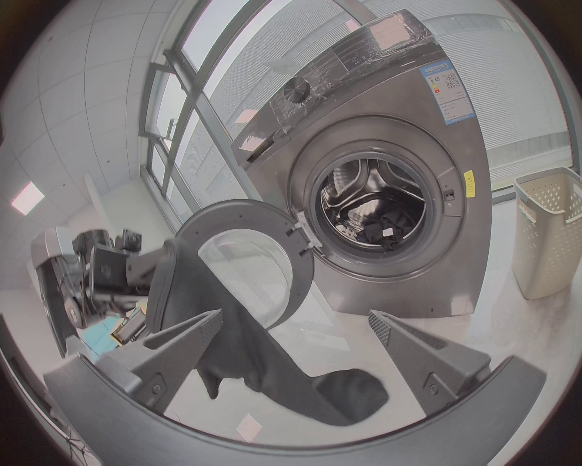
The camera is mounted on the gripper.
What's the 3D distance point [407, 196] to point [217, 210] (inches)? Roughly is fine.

About 26 inches.

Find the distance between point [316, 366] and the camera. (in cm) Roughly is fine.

The camera is 50 centimeters from point [316, 366].

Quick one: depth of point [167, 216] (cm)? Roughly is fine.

The camera is 305 centimeters from point [167, 216].

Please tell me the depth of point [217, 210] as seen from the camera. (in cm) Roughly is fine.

Its depth is about 39 centimeters.

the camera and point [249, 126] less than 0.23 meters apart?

No

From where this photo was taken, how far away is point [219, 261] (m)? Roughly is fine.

About 0.40 meters.

